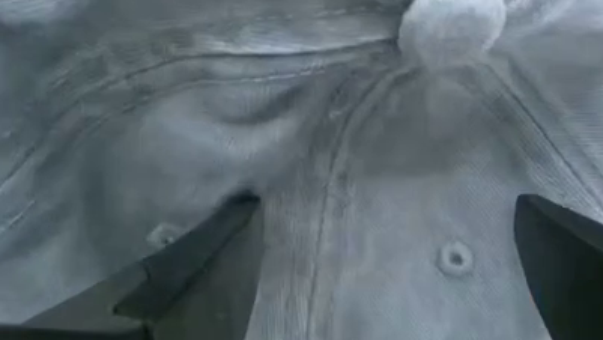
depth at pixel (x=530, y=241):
9.7 cm
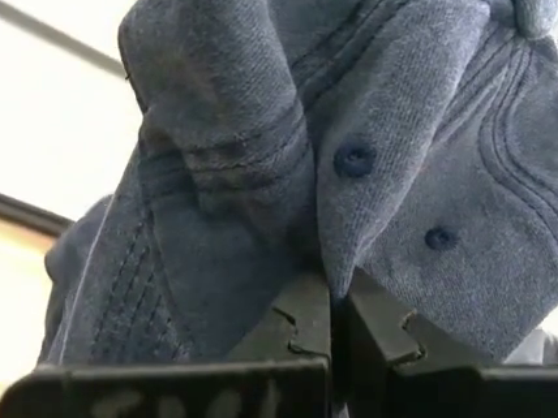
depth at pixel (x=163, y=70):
9.9 cm
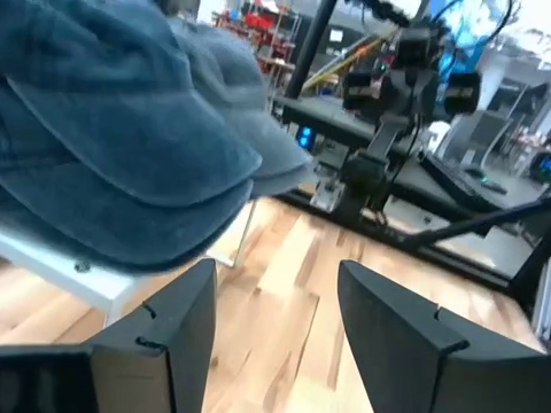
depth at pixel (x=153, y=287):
45.5 cm
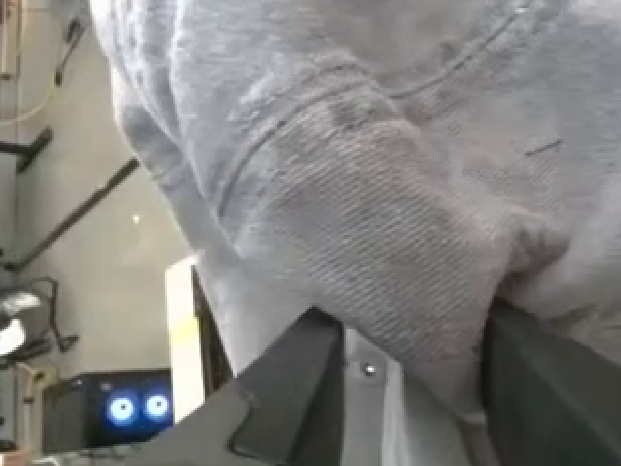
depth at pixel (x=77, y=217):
345.2 cm
